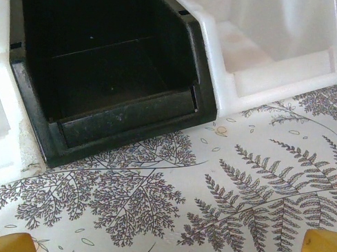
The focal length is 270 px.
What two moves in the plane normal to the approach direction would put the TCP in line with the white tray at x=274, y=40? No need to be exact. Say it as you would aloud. Twelve centimetres to the right and five centimetres up
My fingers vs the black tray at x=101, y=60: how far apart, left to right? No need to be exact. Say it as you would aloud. Seven centimetres to the left
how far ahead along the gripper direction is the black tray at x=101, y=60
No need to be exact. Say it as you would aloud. Twenty-three centimetres
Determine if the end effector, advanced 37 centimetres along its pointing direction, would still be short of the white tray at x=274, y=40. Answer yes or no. No
